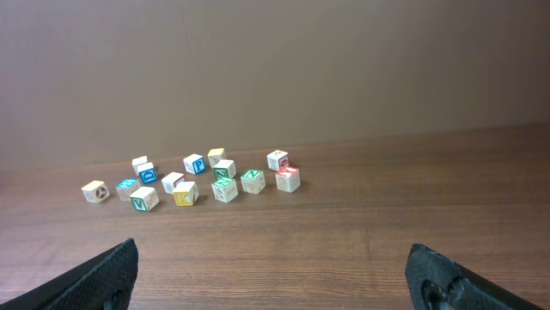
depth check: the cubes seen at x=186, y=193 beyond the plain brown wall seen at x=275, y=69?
No
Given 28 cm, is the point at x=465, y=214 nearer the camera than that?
No
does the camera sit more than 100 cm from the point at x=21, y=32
No
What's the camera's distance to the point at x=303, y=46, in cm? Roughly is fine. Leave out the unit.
55
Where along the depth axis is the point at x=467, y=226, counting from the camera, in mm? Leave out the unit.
341
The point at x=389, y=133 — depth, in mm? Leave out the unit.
607
